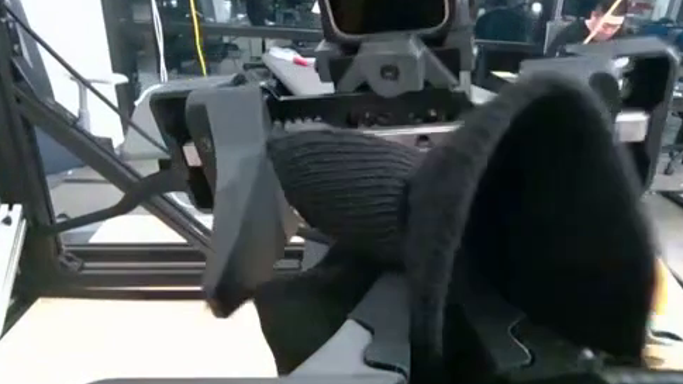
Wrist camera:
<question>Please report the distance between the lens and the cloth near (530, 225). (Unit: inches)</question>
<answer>3.6 inches.</answer>
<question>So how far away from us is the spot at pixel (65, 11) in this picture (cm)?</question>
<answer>The camera is 271.8 centimetres from the spot at pixel (65, 11).</answer>
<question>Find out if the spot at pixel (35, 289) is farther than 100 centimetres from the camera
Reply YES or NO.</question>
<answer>NO</answer>
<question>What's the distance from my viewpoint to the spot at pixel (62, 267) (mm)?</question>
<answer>Depth: 559 millimetres.</answer>
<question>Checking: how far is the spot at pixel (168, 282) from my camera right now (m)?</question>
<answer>The depth is 0.566 metres.</answer>
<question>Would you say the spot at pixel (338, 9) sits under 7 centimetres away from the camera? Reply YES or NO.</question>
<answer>NO</answer>
